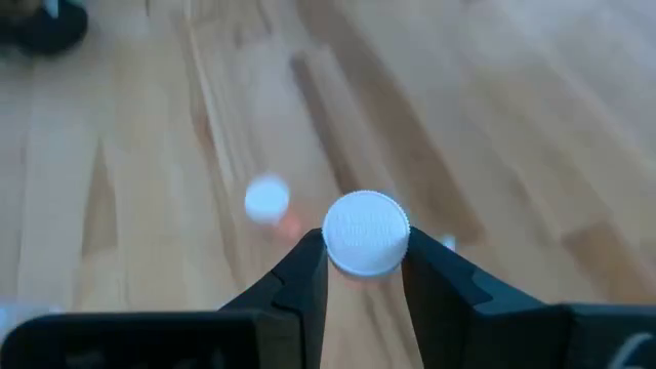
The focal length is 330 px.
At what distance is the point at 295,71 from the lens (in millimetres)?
321

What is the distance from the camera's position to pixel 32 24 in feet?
1.05

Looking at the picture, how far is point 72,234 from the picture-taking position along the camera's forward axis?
0.27m

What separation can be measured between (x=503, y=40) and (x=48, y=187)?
439mm

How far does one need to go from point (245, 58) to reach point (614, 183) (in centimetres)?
33.8

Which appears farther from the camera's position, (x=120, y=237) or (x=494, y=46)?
(x=494, y=46)

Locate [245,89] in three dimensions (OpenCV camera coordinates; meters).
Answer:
(-0.087, -0.092, 0.317)

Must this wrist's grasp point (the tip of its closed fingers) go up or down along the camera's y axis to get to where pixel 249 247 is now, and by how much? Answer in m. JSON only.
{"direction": "down", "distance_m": 0.028}

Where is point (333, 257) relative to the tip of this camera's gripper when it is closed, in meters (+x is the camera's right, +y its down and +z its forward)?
(-0.011, 0.002, -0.015)

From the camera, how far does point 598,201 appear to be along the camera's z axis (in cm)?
24.1

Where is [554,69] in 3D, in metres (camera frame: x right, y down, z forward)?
(0.194, -0.104, 0.292)

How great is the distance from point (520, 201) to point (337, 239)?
0.668ft

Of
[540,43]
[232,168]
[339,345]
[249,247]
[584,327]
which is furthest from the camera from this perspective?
[540,43]

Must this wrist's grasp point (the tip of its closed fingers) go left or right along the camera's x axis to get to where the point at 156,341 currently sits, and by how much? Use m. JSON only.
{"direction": "left", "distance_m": 0.030}

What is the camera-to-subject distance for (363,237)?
0.316ft

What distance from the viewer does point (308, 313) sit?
0.217ft

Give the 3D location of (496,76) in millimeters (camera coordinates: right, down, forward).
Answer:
(144, -98, 295)

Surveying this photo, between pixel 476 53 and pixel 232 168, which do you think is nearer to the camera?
pixel 232 168

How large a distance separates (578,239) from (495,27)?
211mm

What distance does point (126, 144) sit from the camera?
30.5 centimetres

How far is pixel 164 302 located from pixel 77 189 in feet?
0.46

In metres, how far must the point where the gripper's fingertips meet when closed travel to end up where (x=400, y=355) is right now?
0.14

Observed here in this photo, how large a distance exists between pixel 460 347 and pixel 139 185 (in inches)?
11.64

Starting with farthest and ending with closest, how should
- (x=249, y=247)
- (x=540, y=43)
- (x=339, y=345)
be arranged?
1. (x=540, y=43)
2. (x=249, y=247)
3. (x=339, y=345)

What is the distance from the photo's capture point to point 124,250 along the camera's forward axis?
0.26m

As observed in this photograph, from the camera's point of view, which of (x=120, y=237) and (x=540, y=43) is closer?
(x=120, y=237)

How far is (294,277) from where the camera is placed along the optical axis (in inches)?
2.81
